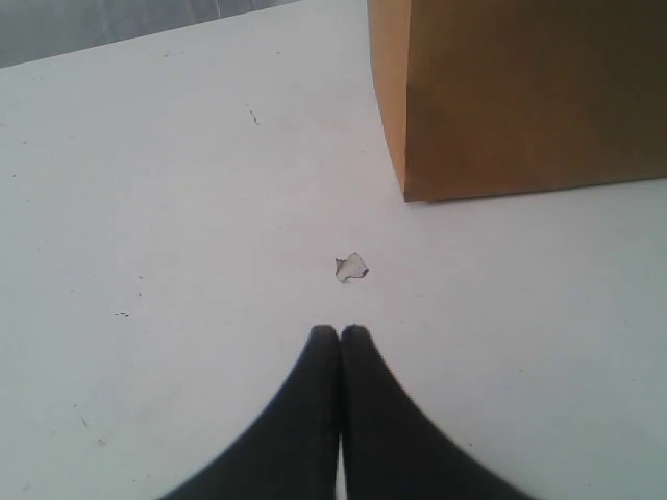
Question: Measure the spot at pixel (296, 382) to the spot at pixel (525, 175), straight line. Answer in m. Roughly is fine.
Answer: 0.30 meters

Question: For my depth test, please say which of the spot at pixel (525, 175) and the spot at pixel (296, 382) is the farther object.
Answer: The spot at pixel (525, 175)

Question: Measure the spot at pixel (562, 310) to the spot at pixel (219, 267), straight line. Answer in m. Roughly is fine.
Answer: 0.22 meters

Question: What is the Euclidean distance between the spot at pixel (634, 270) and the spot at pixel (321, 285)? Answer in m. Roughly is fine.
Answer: 0.19 meters

